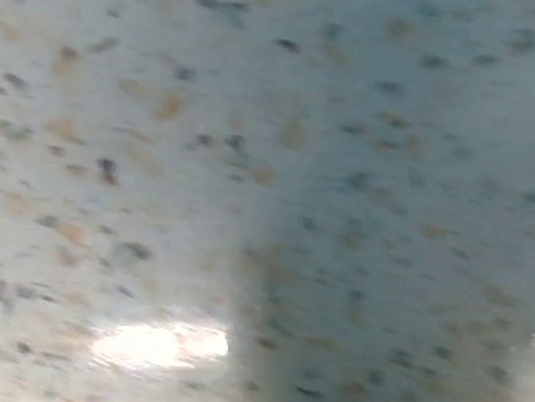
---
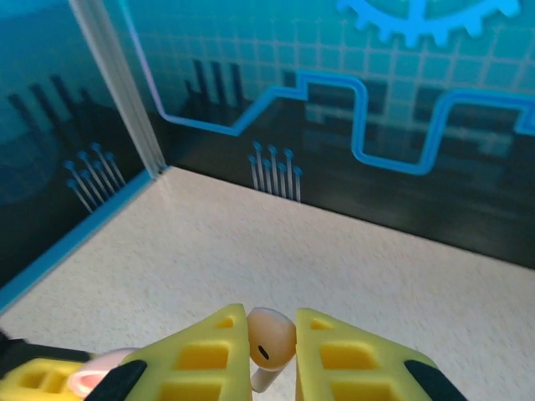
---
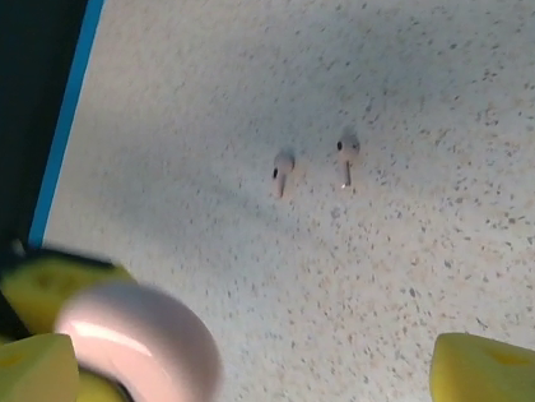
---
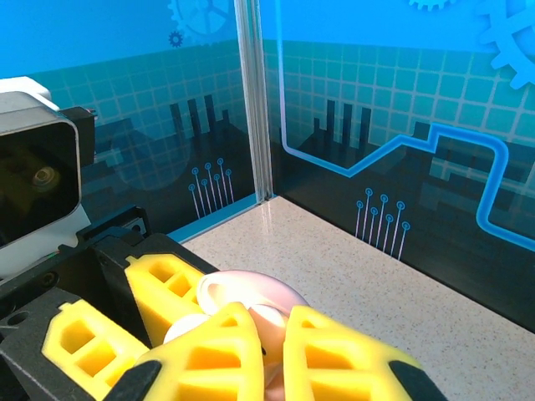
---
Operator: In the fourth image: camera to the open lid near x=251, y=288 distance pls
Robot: About 107 millimeters
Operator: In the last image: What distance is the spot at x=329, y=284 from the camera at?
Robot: About 641 millimeters
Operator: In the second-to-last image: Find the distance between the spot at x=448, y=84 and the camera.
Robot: About 289 millimeters
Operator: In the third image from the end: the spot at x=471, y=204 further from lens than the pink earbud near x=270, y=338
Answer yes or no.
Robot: Yes
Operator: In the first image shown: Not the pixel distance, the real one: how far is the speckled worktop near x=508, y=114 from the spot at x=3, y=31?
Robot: About 63 millimeters
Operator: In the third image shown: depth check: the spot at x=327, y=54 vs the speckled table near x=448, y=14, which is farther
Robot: The spot at x=327, y=54
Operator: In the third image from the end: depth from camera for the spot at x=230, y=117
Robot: About 680 millimeters
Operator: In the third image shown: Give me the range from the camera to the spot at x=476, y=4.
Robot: About 282 millimeters
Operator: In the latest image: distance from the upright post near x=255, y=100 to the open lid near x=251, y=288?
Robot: About 774 millimeters
